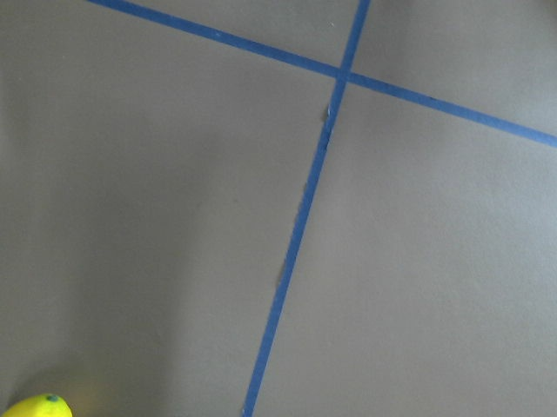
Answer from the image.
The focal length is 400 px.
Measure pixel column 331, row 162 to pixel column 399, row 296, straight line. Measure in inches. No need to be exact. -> Around 6 in.
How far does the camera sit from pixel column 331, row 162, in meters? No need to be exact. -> Somewhere near 0.37 m.
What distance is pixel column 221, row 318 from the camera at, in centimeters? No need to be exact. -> 36 cm or so.
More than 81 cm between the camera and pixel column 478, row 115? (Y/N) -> N.
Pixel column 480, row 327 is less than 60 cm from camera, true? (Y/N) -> Y.
